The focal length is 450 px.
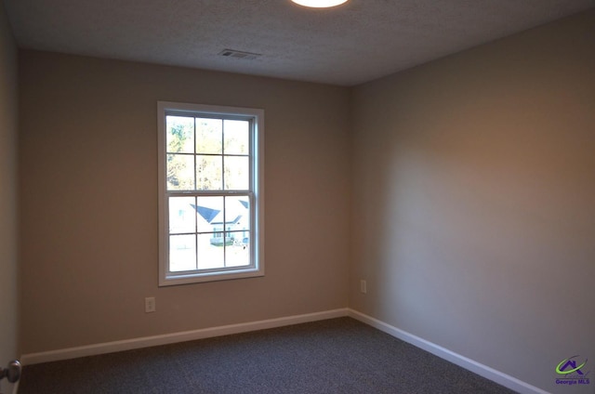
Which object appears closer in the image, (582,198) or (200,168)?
(582,198)

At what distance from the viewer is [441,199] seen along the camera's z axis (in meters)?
3.66

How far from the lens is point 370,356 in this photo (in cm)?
366

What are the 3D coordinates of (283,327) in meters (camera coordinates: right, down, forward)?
(-0.14, 1.27, 4.37)

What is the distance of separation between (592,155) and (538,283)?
868mm

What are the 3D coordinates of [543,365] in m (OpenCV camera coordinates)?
(1.57, 1.08, 2.87)

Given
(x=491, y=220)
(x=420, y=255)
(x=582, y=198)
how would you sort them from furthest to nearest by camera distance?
(x=420, y=255) → (x=491, y=220) → (x=582, y=198)

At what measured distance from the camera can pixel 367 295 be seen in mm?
4520

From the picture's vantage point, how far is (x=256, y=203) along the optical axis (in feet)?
14.1

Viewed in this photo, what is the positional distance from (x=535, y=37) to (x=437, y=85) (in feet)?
2.83

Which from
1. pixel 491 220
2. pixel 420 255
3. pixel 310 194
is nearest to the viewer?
pixel 491 220

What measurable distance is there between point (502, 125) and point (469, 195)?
571mm

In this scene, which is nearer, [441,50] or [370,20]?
[370,20]

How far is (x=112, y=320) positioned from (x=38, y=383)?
722 mm

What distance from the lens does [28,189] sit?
342cm

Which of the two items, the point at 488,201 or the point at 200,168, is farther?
the point at 200,168

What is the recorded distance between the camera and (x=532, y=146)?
2951mm

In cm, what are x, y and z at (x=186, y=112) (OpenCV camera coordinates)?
(-99, -75, 402)

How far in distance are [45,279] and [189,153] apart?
5.03ft

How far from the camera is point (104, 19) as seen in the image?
9.15 ft

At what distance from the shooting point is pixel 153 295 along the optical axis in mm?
3869

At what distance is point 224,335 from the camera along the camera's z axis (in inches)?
162

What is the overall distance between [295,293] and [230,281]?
70 cm
